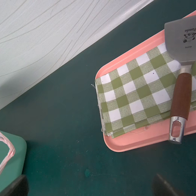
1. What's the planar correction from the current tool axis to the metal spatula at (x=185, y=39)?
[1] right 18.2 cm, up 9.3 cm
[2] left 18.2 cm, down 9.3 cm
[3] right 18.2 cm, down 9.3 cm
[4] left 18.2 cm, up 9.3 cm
1
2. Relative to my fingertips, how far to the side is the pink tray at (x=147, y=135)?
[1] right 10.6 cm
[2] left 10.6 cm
1
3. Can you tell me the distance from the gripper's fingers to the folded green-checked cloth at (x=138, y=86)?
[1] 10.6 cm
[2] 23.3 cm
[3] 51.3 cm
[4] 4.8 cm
2
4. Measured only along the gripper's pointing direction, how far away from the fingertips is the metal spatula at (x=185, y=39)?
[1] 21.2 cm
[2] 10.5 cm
1
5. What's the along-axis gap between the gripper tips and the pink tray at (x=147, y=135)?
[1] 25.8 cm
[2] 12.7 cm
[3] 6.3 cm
2
